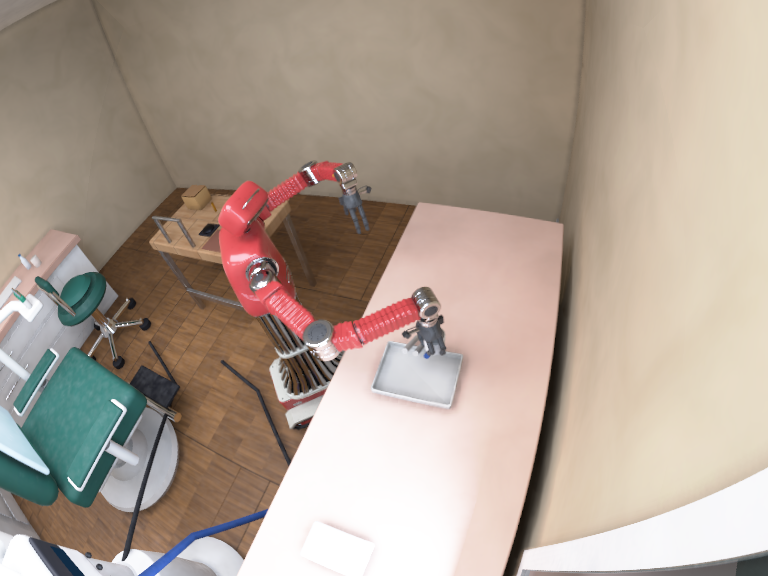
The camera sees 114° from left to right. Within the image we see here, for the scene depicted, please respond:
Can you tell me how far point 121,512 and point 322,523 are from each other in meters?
1.954

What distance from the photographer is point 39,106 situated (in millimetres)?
2439

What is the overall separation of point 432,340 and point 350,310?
5.226ft

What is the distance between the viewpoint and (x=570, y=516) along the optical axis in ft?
2.347

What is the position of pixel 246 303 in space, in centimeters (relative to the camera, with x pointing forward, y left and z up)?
(146.5, 54.7, -6.2)

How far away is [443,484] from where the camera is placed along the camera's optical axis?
112.3 centimetres

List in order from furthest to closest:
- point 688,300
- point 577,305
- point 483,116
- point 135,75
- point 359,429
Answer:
point 135,75
point 483,116
point 577,305
point 359,429
point 688,300

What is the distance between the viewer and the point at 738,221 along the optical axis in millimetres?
303

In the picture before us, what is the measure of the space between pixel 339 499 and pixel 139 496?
1182 millimetres

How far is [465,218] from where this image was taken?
193.9cm

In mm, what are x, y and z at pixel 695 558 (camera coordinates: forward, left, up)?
(189, -262, -227)

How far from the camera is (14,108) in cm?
218.0

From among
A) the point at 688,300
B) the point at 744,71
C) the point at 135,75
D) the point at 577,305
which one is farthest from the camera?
the point at 135,75

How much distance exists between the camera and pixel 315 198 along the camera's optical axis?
3.747 meters

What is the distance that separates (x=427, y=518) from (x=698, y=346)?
98.0 cm

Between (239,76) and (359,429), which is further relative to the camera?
(239,76)

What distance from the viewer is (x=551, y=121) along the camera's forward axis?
7.691 ft

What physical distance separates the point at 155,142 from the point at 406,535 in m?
4.894

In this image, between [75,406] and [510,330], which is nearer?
[510,330]

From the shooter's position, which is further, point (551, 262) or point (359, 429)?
point (551, 262)

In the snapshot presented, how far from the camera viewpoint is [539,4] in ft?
5.776

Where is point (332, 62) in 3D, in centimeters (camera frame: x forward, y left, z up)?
(258.2, 39.4, 172.7)

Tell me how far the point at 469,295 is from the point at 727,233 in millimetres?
1286
